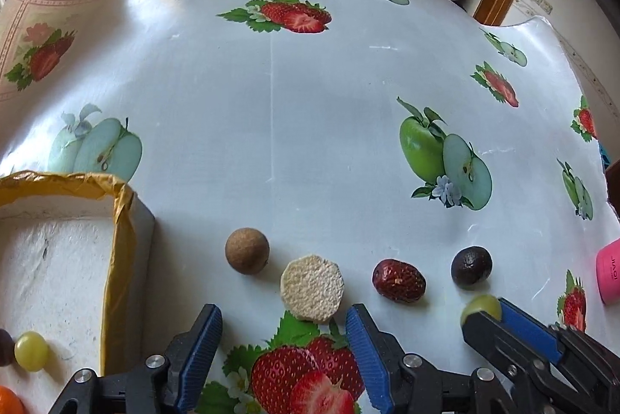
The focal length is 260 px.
To bring the brown longan into the middle of the view after focusing on the dark round fruit seen at column 471, row 267, should I tell the operator to pan right or left?
[A] right
[B] left
=> [B] left
If the goal is to get the green grape seen at column 481, row 308 farther from the photo's vertical midline, should I tap its left or right side?
[A] right
[B] left
=> [B] left
In the camera image, which way does the gripper travel when it goes straight from the brown longan over to the dark round fruit seen at column 471, row 267: right or left?
[A] left
[B] right
=> [B] right
Someone sees this photo reflected in a mirror. Which half, left or right, should they look at to find the green grape seen at column 481, row 308?
[A] left
[B] right
=> [A] left
